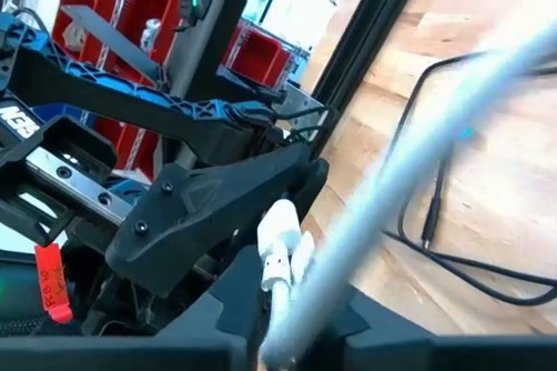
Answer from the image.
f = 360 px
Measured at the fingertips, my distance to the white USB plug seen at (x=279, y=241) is 1.0 cm.
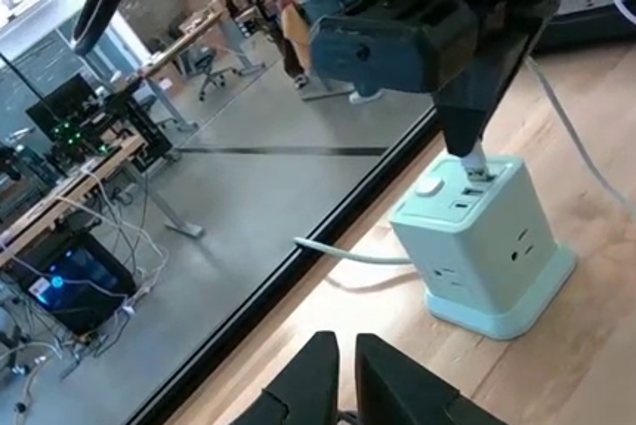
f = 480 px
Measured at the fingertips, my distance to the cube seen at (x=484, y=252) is 18.2 cm.
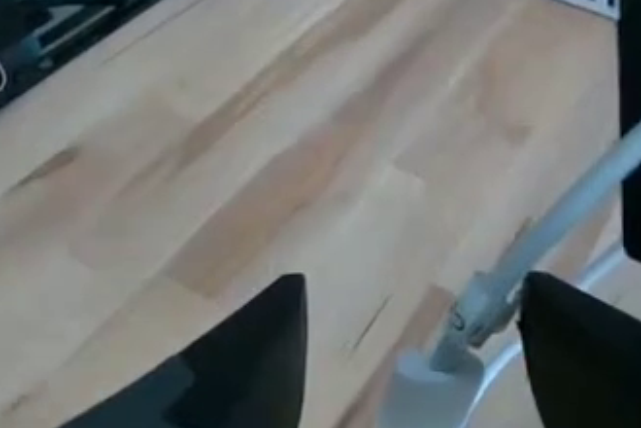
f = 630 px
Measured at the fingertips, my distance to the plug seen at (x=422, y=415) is 1.9 cm.
